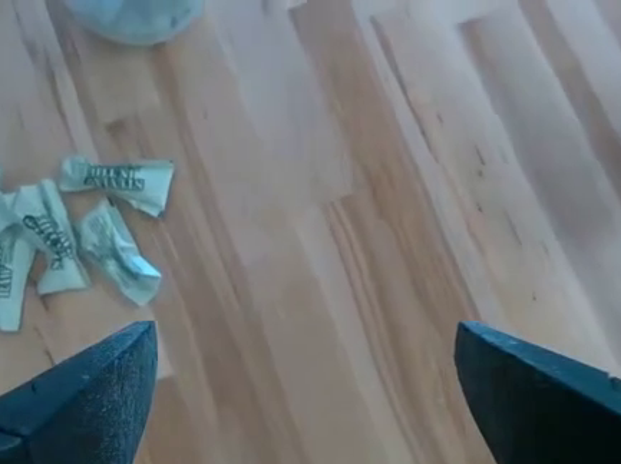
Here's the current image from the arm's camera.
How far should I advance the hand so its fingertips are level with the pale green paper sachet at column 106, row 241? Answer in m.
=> 0.137
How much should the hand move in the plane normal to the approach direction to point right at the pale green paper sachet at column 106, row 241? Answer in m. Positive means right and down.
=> (-0.096, 0.021)
